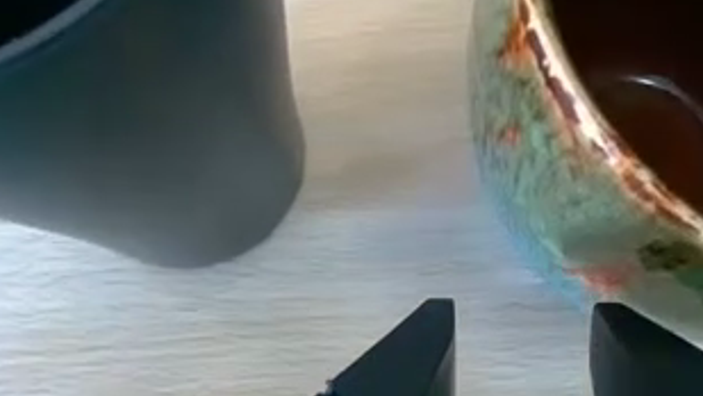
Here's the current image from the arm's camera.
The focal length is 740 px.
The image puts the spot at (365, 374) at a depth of 0.079 metres.
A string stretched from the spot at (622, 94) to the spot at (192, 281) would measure 0.136 metres.
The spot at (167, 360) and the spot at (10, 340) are 0.044 metres apart.
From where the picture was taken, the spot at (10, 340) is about 0.224 metres away.
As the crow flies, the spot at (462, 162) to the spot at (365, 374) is 0.163 metres.
